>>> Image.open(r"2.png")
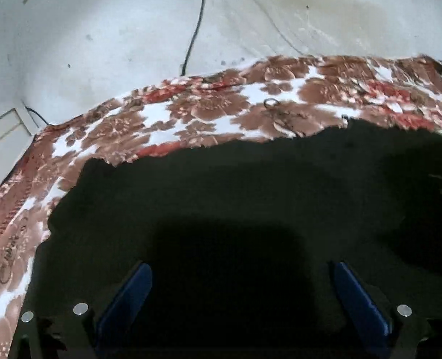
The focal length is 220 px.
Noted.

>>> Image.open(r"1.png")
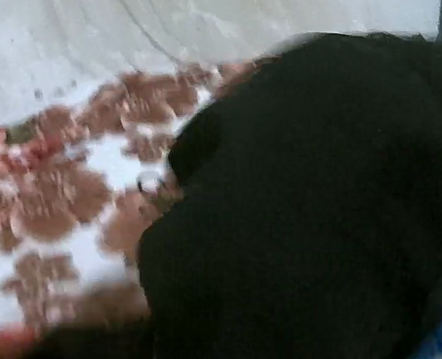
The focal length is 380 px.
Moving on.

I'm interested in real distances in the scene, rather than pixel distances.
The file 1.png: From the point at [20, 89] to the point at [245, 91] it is 0.580 m.
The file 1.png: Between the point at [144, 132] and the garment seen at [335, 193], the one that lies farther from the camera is the point at [144, 132].
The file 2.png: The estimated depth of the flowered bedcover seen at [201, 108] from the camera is 0.514 m.
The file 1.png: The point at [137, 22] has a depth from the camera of 0.650 m.
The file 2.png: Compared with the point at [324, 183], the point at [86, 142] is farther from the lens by 0.373 m.
